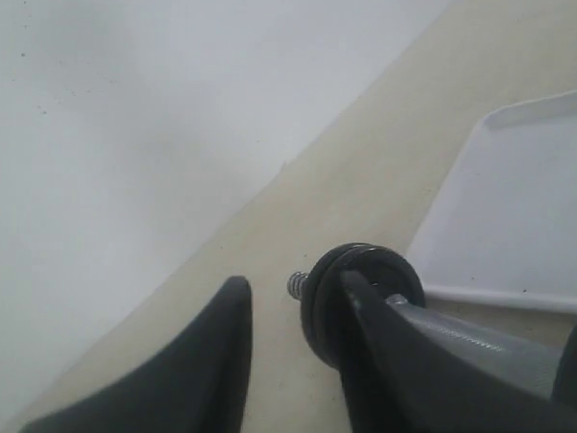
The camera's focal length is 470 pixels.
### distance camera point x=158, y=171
64.4 centimetres.

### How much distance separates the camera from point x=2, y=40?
51.7 centimetres.

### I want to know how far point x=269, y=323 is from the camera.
47.0 centimetres.

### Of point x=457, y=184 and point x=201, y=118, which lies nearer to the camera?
Point x=457, y=184.

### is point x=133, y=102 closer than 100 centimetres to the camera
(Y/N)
Y.

